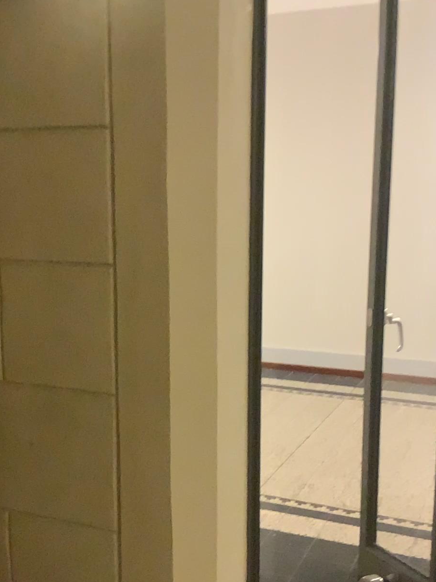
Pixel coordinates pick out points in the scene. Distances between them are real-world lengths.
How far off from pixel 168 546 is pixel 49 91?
138 cm

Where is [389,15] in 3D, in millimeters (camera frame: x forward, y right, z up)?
(2790, 606, 976)

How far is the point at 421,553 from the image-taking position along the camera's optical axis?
342cm

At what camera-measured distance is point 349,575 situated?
9.41ft

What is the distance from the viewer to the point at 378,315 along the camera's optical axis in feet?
9.93

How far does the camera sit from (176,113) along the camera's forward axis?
2112 mm

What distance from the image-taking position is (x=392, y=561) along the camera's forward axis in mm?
2931

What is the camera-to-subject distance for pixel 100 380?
2264 mm

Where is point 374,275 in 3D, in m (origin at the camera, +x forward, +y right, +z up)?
(2.95, 0.59, 0.06)

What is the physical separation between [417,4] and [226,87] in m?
1.43

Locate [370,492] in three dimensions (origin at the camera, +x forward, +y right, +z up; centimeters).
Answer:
(260, 52, -68)

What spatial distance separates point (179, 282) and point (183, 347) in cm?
19

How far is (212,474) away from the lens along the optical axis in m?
2.28

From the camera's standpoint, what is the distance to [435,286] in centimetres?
340

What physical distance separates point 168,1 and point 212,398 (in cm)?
112

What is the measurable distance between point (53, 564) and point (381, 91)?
1963mm

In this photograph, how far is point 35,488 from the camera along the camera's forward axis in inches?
94.0

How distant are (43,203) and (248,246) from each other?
646 mm
